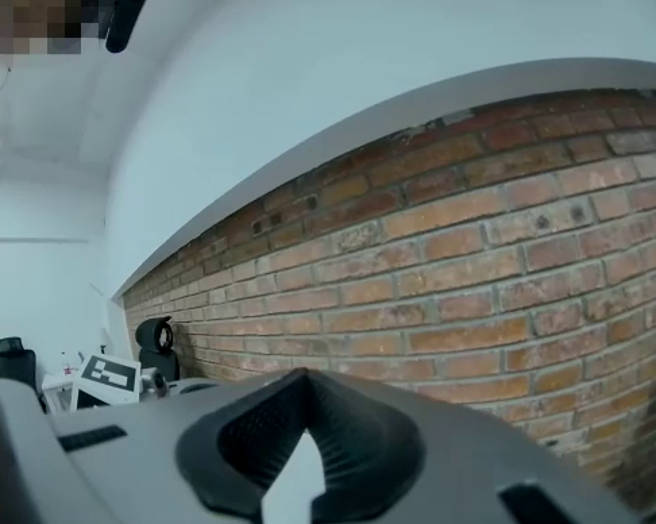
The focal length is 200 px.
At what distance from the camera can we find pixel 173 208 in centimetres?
54.2

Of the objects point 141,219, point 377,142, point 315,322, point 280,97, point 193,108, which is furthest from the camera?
point 141,219

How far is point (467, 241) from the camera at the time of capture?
0.326 metres

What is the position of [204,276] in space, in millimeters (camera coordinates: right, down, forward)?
(-461, 50, 689)

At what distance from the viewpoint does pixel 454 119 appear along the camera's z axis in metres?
0.325

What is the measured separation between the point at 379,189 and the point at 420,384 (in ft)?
1.318

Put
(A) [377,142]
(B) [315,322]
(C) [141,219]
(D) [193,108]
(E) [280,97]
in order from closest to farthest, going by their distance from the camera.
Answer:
1. (E) [280,97]
2. (A) [377,142]
3. (B) [315,322]
4. (D) [193,108]
5. (C) [141,219]

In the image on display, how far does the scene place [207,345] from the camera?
692mm

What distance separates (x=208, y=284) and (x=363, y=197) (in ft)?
2.005

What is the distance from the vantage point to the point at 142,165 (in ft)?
2.478

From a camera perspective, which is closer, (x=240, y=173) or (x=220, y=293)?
(x=240, y=173)

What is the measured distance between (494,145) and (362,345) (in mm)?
477

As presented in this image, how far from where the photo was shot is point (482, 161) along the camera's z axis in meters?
0.308

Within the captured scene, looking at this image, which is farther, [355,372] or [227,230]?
[227,230]

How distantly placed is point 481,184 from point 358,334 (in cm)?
37.9

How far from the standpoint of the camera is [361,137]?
343 millimetres

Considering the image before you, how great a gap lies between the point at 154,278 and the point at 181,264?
418 mm

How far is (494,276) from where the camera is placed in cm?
30.2

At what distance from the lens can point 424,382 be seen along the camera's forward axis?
34.9 cm

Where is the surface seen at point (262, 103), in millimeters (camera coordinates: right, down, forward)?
(-136, -340, 364)

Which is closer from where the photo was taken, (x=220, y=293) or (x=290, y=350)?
(x=290, y=350)

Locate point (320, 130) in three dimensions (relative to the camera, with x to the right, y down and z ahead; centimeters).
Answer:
(-1.1, -21.8, 30.7)
